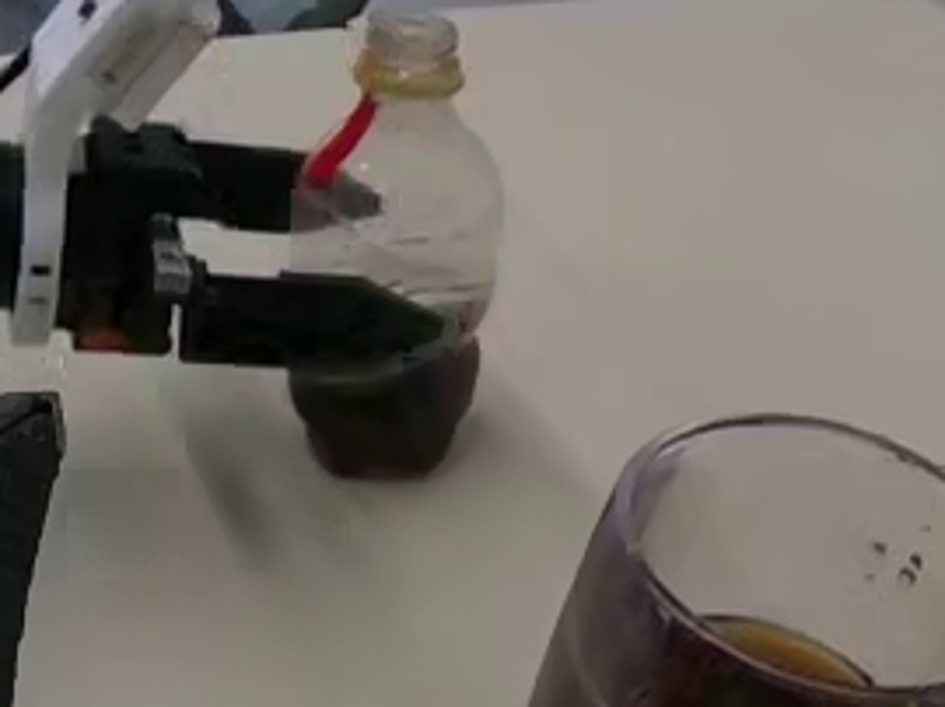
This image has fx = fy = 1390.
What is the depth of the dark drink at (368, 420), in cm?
44.1
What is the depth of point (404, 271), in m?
0.403
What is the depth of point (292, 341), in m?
0.390
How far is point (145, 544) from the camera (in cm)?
40.9
